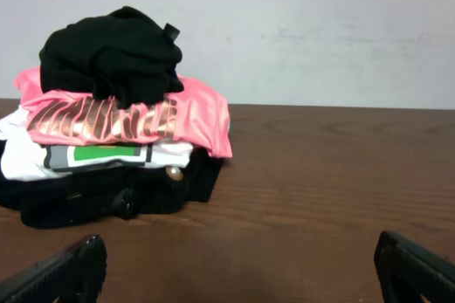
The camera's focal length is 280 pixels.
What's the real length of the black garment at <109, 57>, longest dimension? 0.159 m
